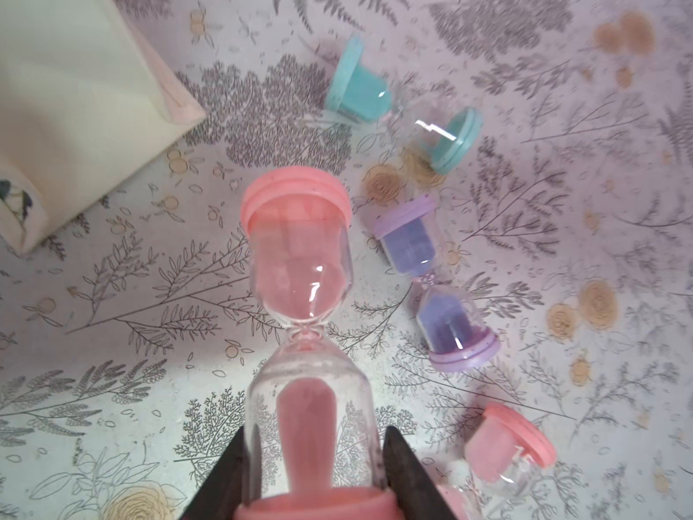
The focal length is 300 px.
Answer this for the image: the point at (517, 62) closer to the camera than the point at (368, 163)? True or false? False
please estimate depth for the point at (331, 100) Somewhere near 0.193 m.
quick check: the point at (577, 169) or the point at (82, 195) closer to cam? The point at (82, 195) is nearer.
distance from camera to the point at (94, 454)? 0.150 m or so.
